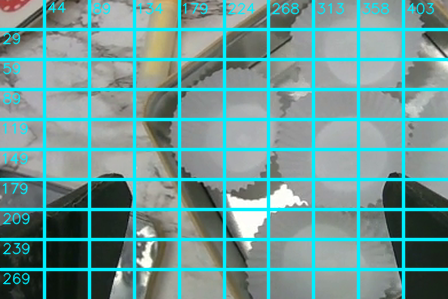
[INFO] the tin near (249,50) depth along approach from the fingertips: 6.2 in
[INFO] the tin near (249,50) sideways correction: left by 0.3 in
